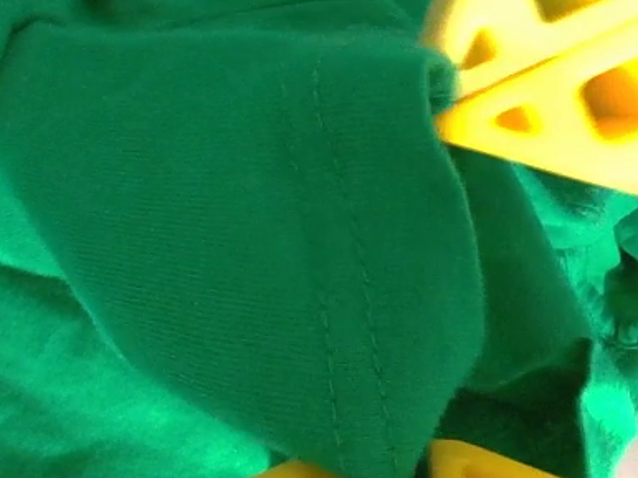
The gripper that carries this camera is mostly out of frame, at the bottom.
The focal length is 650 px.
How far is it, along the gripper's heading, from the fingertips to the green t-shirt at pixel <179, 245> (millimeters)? Ignoring sideways offset, the green t-shirt at pixel <179, 245> is ahead of the fingertips along the gripper's pointing direction by 10 millimeters.
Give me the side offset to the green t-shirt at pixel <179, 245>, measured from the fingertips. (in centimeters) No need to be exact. Lining my fingers up with the green t-shirt at pixel <179, 245> takes a sideways move of 3 centimeters to the left.
